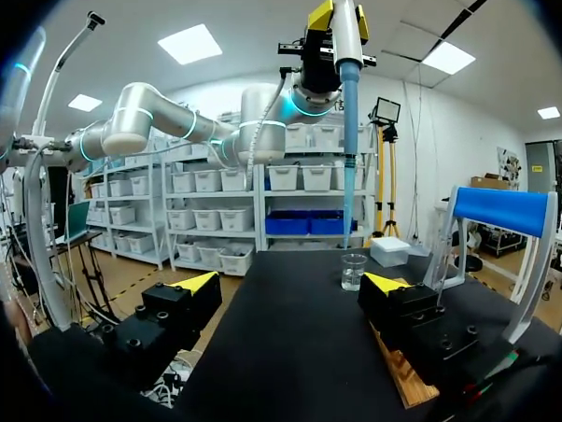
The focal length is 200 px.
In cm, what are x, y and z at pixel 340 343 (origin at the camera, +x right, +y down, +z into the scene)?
(10.0, 23.2, 27.7)

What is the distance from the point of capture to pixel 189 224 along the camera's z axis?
6.998ft

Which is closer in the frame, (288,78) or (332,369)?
(332,369)

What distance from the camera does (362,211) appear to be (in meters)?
2.309

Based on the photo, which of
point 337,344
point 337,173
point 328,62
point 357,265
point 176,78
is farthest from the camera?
point 176,78

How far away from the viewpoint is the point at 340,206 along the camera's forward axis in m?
2.379

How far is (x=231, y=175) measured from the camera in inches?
77.11

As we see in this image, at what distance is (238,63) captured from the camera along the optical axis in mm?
2008

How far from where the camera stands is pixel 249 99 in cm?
35.7

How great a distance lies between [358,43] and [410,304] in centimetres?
18.9

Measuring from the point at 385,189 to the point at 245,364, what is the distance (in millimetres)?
2489

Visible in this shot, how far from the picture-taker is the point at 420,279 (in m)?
0.434

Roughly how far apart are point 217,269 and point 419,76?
3710 millimetres

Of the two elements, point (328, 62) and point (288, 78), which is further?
point (288, 78)

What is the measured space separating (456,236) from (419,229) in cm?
104.2

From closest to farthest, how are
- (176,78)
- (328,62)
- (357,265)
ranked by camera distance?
(328,62) < (357,265) < (176,78)

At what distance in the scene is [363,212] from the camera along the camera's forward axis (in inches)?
90.06

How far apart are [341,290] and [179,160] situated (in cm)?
216.2

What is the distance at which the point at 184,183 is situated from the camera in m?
2.046

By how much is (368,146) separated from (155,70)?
2.881 meters

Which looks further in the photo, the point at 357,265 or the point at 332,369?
the point at 357,265

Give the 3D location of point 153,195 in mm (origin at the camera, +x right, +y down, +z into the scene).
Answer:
(-1686, -191, 2205)

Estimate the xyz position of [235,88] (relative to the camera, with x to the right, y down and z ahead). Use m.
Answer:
(-0.654, -1.697, 2.311)
